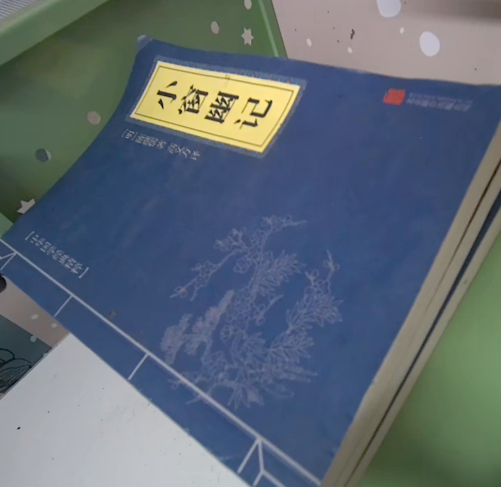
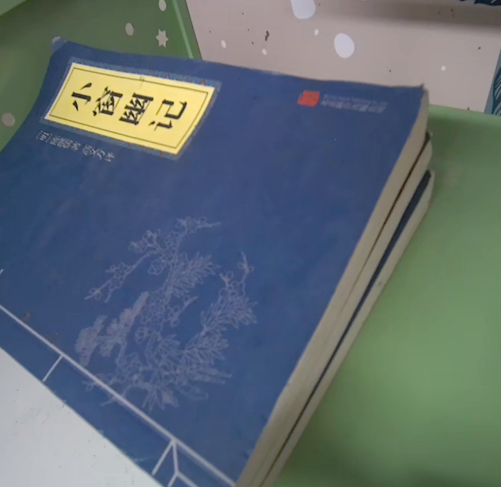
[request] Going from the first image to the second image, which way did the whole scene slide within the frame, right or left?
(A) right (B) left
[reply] B
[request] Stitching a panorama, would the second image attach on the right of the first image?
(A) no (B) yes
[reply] B
